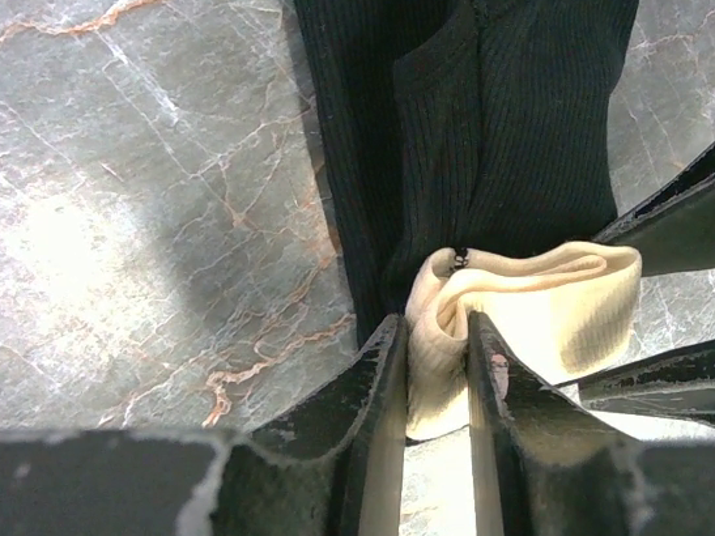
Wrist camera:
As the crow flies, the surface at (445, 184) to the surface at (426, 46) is 0.035 meters.
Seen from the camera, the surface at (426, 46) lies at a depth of 0.138 meters.
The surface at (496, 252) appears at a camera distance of 0.148 meters.
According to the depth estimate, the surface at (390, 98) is 0.145 meters from the camera.
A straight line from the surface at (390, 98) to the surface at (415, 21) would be 0.021 meters long.
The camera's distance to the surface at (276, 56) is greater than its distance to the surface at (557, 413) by 0.063 meters.
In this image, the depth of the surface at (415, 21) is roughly 0.143 meters.
